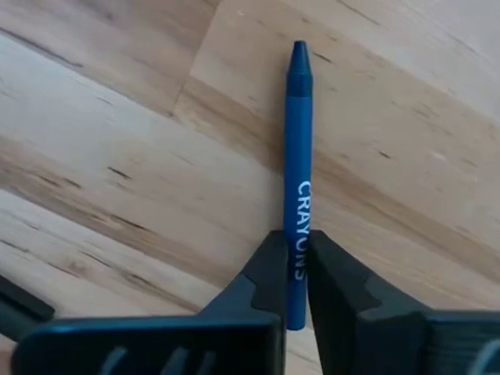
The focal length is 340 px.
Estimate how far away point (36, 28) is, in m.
0.087
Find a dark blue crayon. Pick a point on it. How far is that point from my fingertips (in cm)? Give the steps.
Where the fingertips would meet: pixel (300, 245), depth ≈ 10.9 cm
Dark blue crayon: pixel (298, 79), depth ≈ 8.5 cm
Forward = object depth − fingertip depth = 8.5 − 10.9 = -2.4 cm
Right of the fingertips ≈ -0.3 cm
Down from the fingertips ≈ -4.6 cm
Total distance = √(forward² + right² + down²) = √((-2.4)² + (-0.3)² + (-4.6)²) = 5.2 cm
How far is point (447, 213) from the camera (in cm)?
9.9
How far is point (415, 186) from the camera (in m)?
0.097
